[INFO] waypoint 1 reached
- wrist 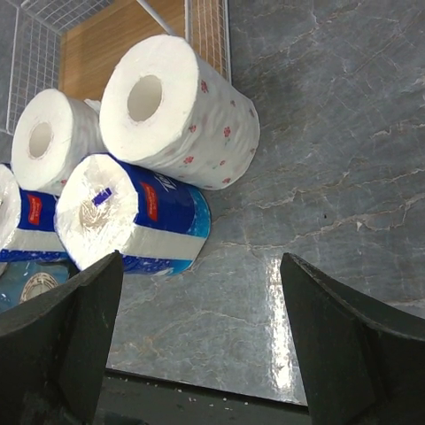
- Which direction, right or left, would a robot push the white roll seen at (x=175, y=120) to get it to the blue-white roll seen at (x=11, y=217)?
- left
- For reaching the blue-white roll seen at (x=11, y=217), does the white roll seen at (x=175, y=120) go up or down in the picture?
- down
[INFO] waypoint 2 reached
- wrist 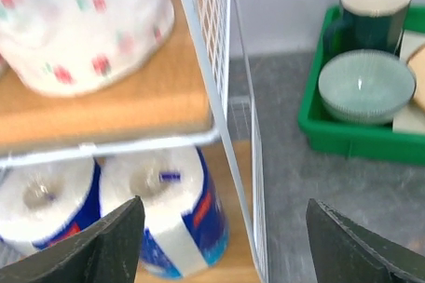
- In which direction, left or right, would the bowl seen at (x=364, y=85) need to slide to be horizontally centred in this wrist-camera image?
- left
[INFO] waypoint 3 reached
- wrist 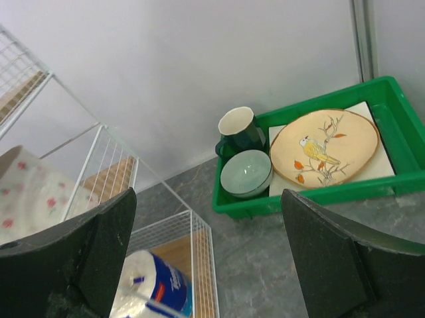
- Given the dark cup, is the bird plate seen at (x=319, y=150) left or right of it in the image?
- right
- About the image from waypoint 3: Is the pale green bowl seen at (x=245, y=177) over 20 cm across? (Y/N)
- N
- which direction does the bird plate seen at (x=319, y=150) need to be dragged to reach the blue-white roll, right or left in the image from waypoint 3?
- left
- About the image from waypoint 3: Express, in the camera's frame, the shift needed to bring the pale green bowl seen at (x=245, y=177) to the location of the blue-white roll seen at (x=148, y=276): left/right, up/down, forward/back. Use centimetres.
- 16.6 cm left, then 14.3 cm down, then 13.3 cm back
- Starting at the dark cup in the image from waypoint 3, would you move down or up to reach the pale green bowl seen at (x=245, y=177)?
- down
